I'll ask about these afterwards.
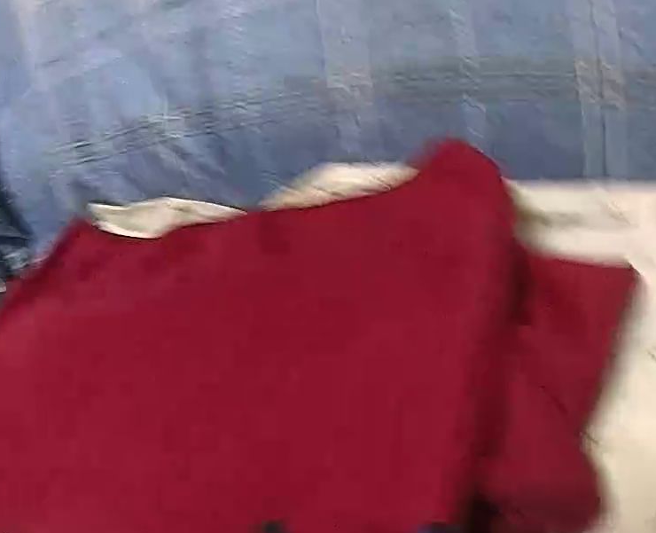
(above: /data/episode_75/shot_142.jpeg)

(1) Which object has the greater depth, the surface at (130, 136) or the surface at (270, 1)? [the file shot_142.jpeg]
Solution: That would be the surface at (130, 136).
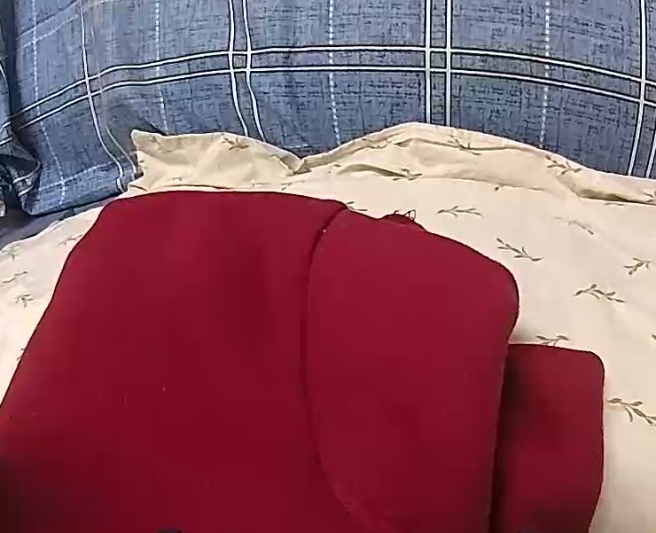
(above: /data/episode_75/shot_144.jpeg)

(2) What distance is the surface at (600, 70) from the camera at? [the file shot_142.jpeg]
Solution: Approximately 28 cm.
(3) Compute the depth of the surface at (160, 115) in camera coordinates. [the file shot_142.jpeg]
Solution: Estimated at 41 cm.
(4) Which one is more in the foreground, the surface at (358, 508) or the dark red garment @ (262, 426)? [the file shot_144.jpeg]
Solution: That's the surface at (358, 508).
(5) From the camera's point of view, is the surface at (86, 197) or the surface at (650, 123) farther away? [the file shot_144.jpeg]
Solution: The farther one is the surface at (86, 197).
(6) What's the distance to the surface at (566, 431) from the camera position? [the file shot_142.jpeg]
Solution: 16 cm.
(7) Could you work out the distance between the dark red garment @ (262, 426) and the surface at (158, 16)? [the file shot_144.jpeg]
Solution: approx 40 cm
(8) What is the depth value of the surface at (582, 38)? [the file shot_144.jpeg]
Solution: Maybe 34 cm.
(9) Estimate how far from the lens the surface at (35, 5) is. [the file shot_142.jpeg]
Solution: 43 cm.
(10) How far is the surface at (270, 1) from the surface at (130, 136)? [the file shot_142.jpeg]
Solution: ~16 cm
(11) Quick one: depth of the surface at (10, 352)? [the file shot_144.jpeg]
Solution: The surface at (10, 352) sits about 29 cm away.
